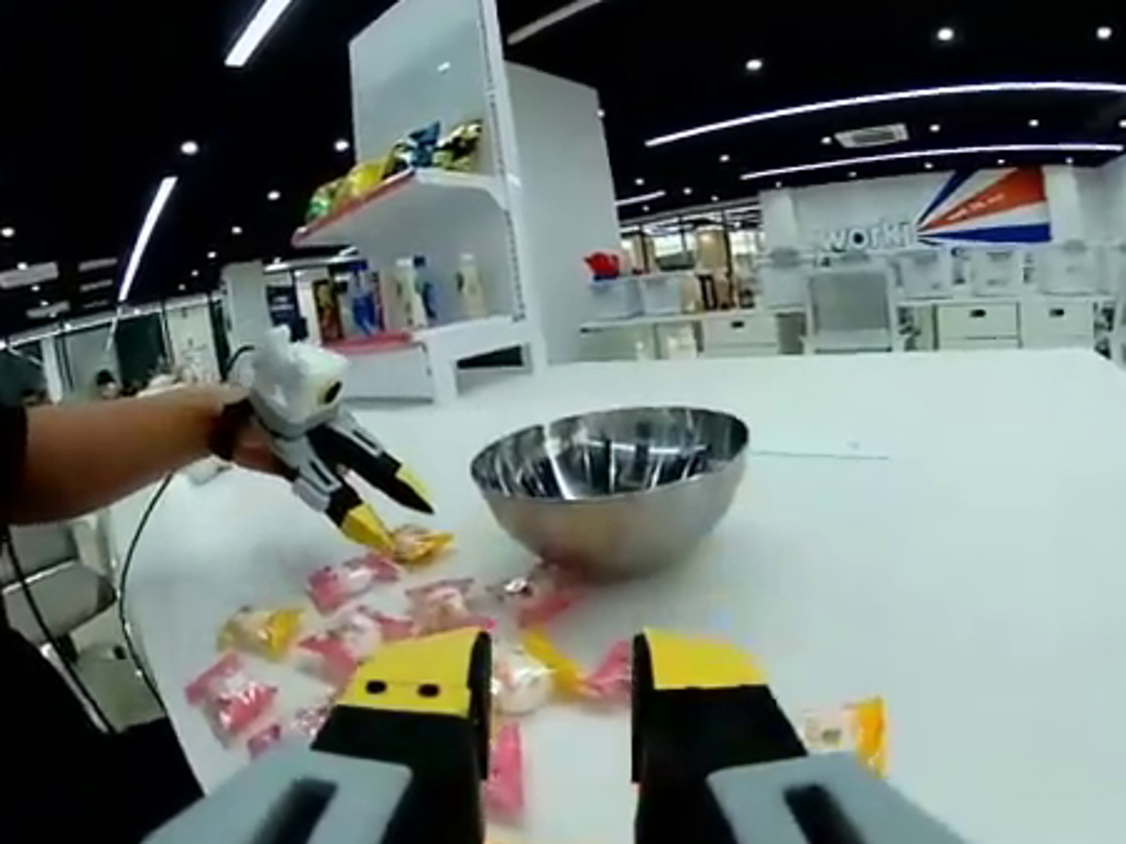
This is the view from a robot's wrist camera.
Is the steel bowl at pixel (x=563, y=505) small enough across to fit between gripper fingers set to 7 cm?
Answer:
no
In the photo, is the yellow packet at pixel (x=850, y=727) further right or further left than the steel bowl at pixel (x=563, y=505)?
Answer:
right
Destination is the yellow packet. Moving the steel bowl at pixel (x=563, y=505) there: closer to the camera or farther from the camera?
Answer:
closer
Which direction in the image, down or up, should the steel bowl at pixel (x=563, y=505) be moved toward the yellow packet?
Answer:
down
